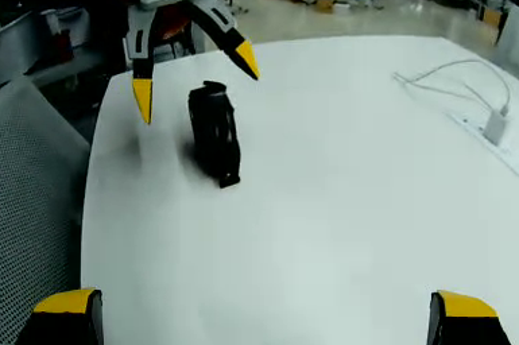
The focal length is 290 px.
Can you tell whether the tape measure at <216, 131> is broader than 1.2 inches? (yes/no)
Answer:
yes
